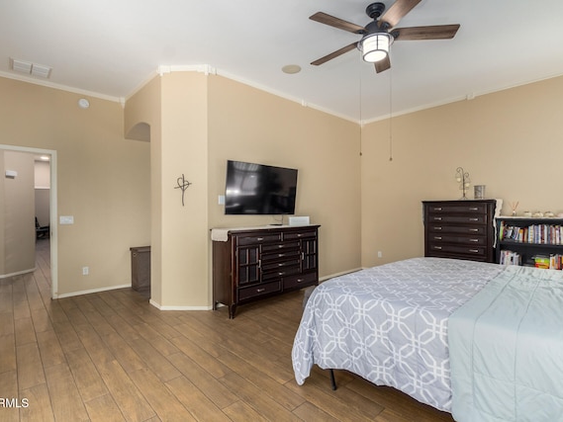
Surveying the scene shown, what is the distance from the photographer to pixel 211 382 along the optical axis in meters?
2.15

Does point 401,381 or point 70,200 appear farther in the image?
point 70,200

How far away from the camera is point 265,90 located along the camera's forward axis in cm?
439

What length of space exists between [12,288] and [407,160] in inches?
275

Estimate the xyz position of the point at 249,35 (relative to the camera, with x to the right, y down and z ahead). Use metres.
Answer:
(-0.33, -1.82, 3.06)

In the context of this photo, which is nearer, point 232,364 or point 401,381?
point 401,381

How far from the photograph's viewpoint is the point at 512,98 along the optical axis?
14.3ft

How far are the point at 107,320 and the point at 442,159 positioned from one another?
5.42 m

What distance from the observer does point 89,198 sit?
14.6 feet

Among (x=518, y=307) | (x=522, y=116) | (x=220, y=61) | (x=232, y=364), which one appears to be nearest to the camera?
(x=518, y=307)

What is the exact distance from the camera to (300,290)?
4527 millimetres

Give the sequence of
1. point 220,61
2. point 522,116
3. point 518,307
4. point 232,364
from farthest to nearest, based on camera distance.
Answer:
point 522,116
point 220,61
point 232,364
point 518,307

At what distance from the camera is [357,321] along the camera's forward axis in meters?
1.85

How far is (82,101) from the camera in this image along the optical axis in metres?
4.32

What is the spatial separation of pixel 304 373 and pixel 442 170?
4.33 m

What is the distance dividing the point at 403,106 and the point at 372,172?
1323mm

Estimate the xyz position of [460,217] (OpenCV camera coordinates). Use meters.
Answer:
(2.57, 0.10, 4.31)

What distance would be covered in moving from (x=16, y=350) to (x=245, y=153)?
3.19m

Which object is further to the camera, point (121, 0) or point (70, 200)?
point (70, 200)

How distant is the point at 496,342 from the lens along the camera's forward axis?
1.38m

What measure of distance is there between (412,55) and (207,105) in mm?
2541

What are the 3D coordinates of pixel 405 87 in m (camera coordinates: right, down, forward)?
(1.84, -1.84, 4.45)

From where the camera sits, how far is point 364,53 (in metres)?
2.55
